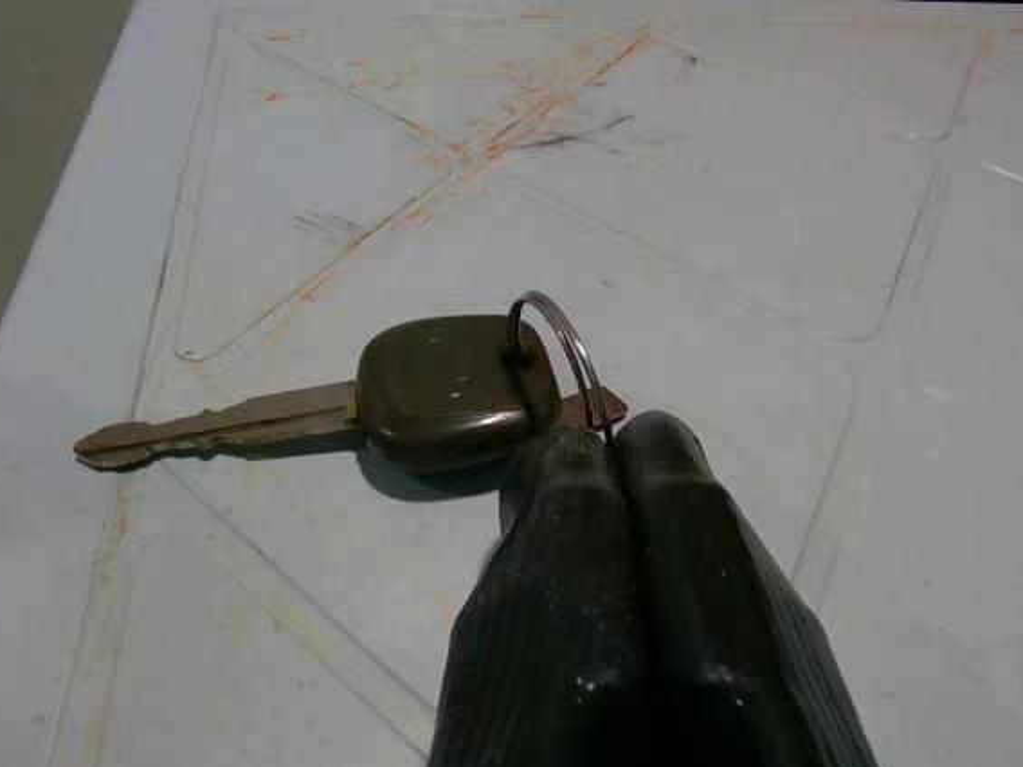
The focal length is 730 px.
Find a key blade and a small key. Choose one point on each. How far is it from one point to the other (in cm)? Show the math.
Key blade: pixel (316, 413), depth ≈ 12.4 cm
Small key: pixel (438, 400), depth ≈ 11.8 cm
Gap across the image ≈ 2.2 cm
Depth gap = 12.4 - 11.8 = 0.6 cm
Straight-line distance = sqrt(gap across the image^2 + depth gap^2) = sqrt(2.2^2 + 0.6^2) = 2.3 cm
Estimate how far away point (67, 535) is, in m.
0.109
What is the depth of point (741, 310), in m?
0.160
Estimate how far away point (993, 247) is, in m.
0.187
